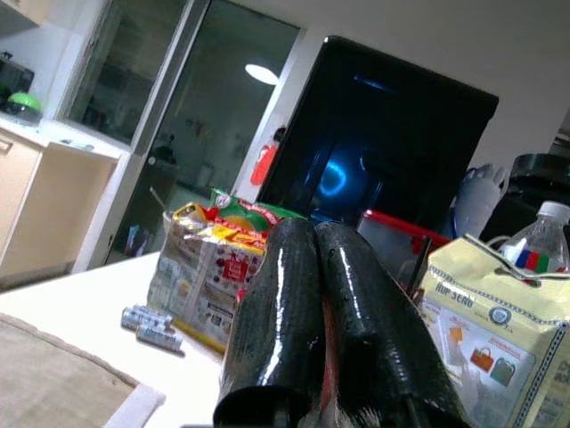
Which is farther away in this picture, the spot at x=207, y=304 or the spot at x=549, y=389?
The spot at x=207, y=304
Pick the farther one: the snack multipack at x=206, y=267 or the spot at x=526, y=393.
The snack multipack at x=206, y=267
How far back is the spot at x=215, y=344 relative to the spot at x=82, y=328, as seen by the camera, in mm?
About 62 millimeters
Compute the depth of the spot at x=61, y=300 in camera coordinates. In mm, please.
About 378 millimeters
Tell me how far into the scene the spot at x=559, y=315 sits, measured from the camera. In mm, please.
About 303 millimeters
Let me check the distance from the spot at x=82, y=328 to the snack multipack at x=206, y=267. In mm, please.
About 136 millimeters
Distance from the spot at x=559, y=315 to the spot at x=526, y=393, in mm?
About 71 millimeters
